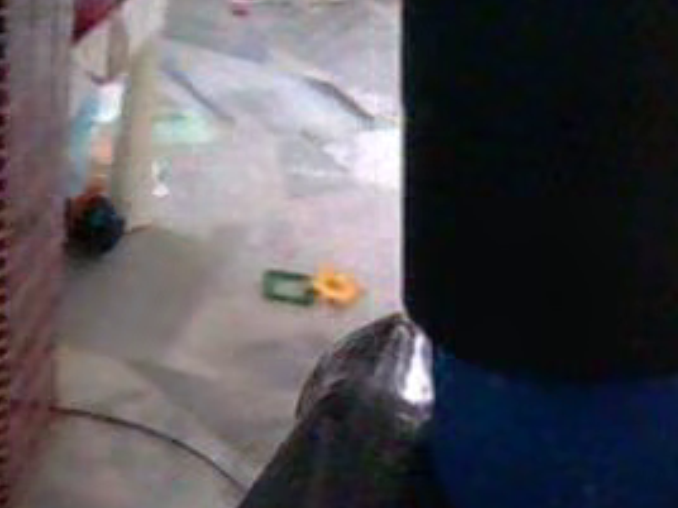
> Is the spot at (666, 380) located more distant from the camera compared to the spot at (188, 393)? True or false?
false
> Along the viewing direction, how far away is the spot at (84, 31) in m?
1.132
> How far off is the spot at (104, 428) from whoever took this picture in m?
1.204
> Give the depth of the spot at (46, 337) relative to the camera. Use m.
1.090
